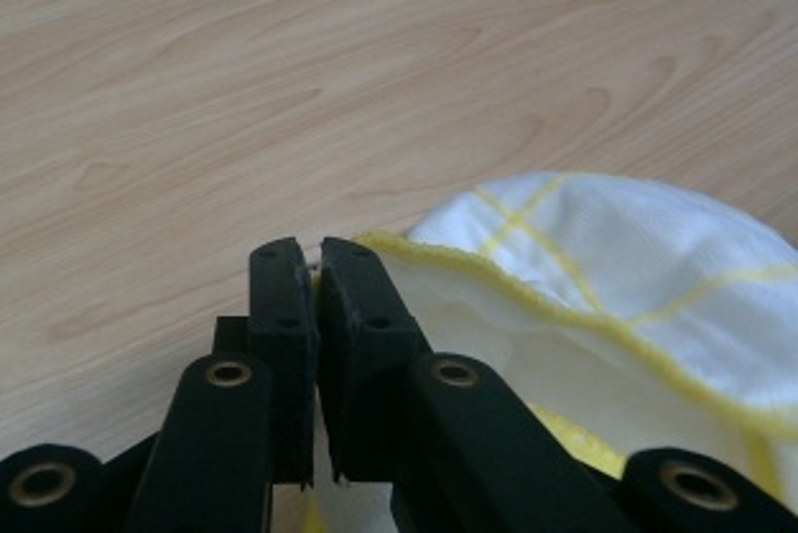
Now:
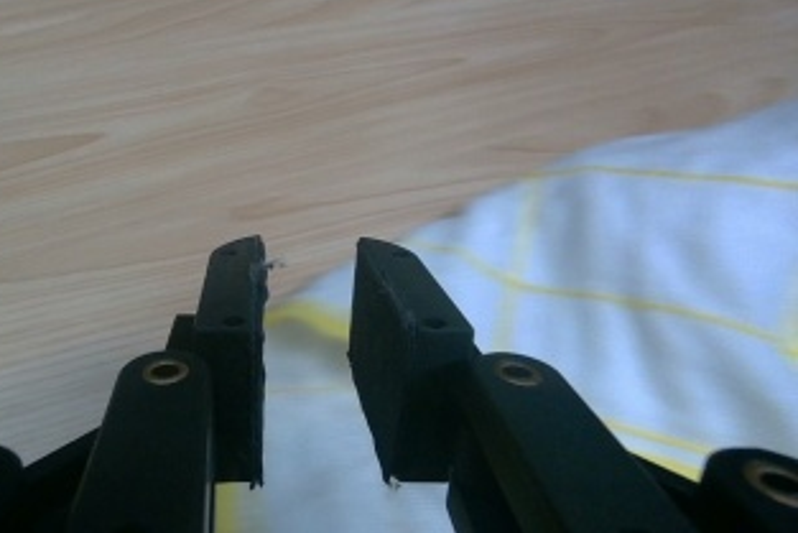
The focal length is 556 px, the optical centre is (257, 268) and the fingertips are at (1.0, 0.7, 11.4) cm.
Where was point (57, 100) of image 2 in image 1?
out of view
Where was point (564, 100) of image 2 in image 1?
[434, 122]
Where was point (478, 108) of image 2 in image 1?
[336, 149]
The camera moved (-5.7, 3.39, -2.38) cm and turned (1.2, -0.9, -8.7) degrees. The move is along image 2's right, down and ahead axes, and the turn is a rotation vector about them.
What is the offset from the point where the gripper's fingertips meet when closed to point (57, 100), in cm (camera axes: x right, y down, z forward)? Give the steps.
Same point in image 1: out of view, so can't triangulate
Estimated depth ≈ 22.2 cm
Right of the camera = (x − centre x) × depth ÷ focal length = (57 − 257) × 22.2 ÷ 556 = -8.0 cm
Down from the camera = (y − centre y) × depth ÷ focal length = (100 − 268) × 22.2 ÷ 556 = -6.7 cm
From the fingertips = (right, down, depth) − fingertips = (-8.0, -6.7, 22.2) − (1.0, 0.7, 11.4) = (-9.0, -7.4, 10.8) cm
Between the fingers? no
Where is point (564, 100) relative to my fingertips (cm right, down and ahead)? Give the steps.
Same point in image 1: (434, 122)
Lens distortion: small
Without the rotation = (434, 122) rotated by (-1.2, 0.9, 8.7) degrees = (462, 163)
Disparity in x = 462 − 564 = -102 px
Pixels from centre = 462 − 257 = 205 px
Depth = (focal length × move right − pixels from centre × move ahead) ÷ disparity = (556 × (-5.7) − 205 × (-2.38)) ÷ (-102) = (-3169.2 − (-487.9)) ÷ (-102) = -2681.3 ÷ (-102) = 26.3 cm
Right of the camera ≈ 14.7 cm
Down from the camera ≈ -8.0 cm
From the fingertips = (right, down, depth) − fingertips = (14.7, -8.0, 26.3) − (1.0, 0.7, 11.4) = (13.7, -8.7, 14.9) cm
Between the fingers? no
